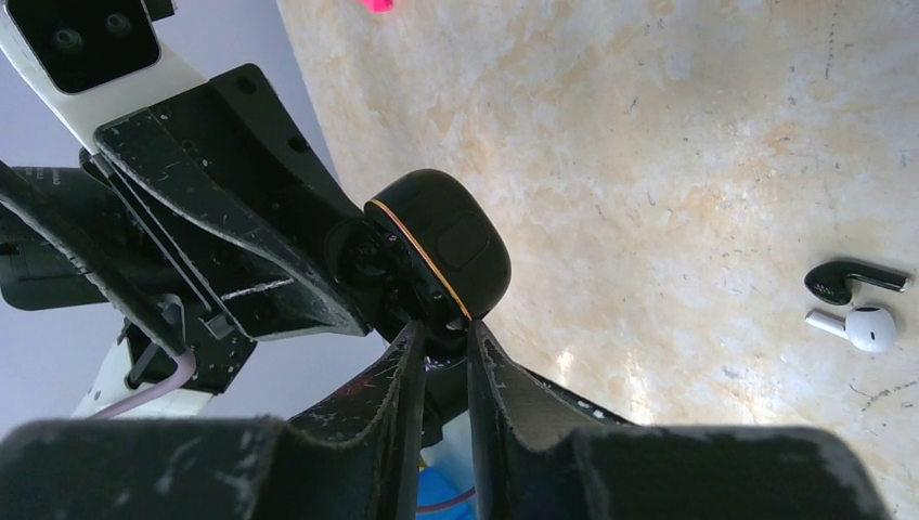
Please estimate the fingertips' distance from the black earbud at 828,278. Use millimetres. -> 161
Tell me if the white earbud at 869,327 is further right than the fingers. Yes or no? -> yes
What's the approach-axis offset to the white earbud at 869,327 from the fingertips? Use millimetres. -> 18
